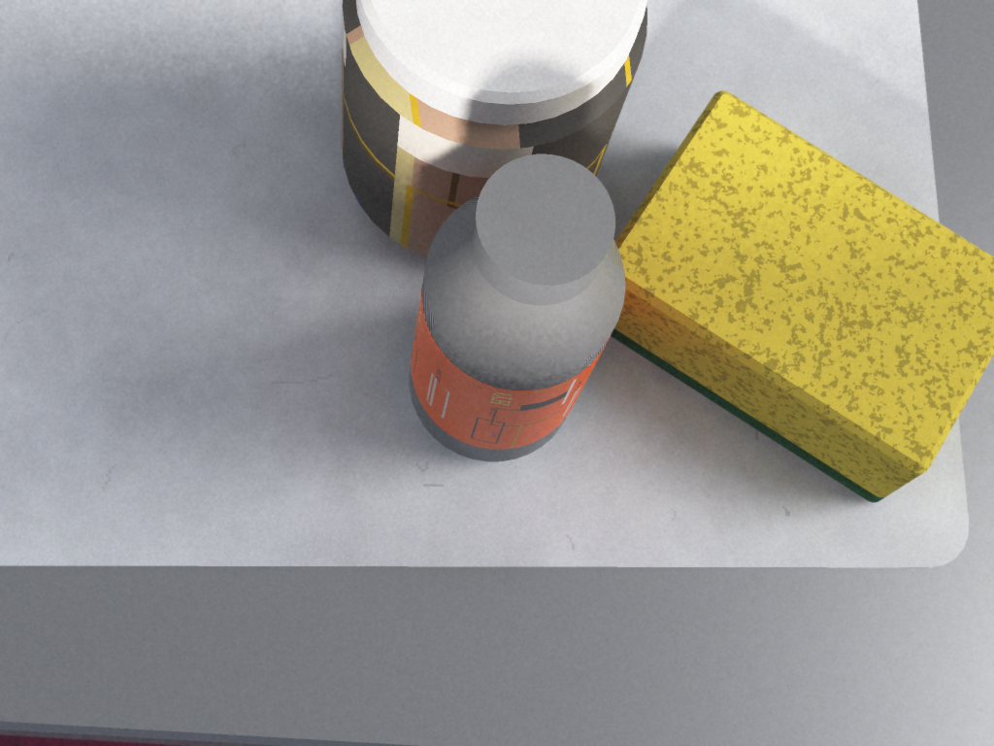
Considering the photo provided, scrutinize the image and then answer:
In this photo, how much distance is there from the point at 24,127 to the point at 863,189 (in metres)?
0.241

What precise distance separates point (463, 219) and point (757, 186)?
0.109 m

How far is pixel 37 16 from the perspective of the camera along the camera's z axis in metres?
0.475

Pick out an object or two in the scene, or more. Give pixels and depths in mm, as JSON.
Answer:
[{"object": "sponge", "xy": [806, 299], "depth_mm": 429}]

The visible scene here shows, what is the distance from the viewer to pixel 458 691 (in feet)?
1.415

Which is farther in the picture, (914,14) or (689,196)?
(914,14)

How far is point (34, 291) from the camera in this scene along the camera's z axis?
1.480ft

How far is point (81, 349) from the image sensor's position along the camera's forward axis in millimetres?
448

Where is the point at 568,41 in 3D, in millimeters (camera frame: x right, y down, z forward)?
(17, -77, 370)

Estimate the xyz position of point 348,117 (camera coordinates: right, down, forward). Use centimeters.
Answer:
(-3.9, -6.8, 42.4)

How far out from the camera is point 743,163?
0.439m

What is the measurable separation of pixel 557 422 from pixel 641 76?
12.3 cm

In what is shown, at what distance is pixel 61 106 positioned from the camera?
18.42 inches

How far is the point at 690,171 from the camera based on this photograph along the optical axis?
437 millimetres

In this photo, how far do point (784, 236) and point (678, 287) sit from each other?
34 mm

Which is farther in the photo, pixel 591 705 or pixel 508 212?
pixel 591 705

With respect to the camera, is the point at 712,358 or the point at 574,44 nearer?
the point at 574,44

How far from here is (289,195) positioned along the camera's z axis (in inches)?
18.37
